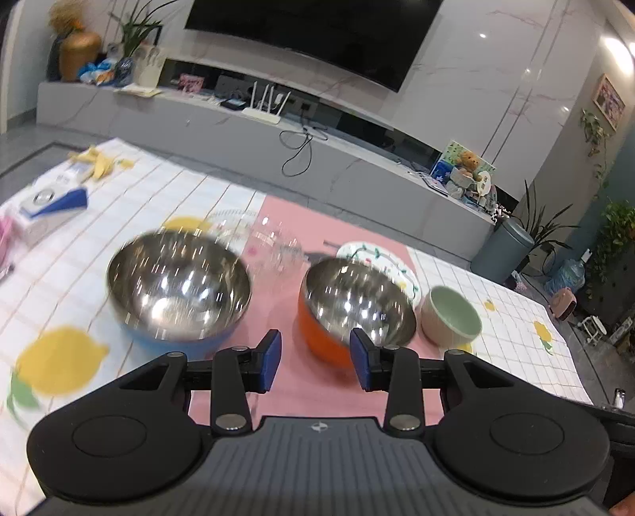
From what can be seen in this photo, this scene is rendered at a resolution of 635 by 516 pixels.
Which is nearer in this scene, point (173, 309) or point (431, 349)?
point (173, 309)

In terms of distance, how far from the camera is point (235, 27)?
1.11 metres

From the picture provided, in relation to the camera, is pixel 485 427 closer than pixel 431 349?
Yes

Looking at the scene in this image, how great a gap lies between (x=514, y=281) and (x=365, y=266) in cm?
175.5

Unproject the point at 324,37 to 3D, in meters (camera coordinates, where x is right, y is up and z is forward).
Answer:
(0.031, 1.131, 1.156)

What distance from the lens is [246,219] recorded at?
45.3 cm

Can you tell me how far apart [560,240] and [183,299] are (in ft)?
8.71

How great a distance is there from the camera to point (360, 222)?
5.048 ft

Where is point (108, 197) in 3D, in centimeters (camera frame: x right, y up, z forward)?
(-32.3, 10.4, 36.5)

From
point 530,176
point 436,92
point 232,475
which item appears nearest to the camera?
point 232,475

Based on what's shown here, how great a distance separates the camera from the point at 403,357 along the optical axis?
92 millimetres

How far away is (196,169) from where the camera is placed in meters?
1.36

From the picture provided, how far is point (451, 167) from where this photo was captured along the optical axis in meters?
1.62

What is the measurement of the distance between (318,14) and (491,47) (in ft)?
3.30

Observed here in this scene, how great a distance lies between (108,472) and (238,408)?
37mm

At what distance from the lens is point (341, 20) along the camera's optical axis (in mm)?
1088

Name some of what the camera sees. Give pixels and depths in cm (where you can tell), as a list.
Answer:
- green bowl (450,315)
- blue bowl (178,287): 25.2 cm
- patterned plate (380,260)
- tabletop (512,349): 45.9 cm
- orange bowl (355,307): 32.3 cm

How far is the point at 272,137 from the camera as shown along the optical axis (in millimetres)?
1340
